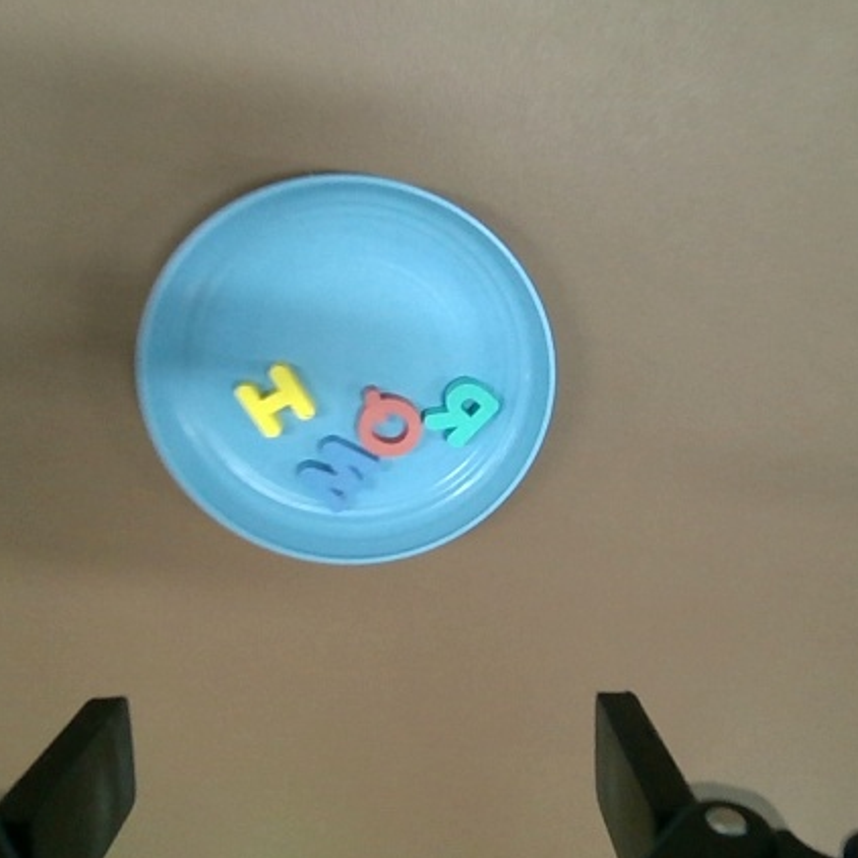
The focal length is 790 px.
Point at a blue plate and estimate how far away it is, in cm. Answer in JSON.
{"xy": [352, 287], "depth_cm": 37.3}
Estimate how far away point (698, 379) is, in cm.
39.9
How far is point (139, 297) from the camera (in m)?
0.374
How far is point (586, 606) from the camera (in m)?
0.455
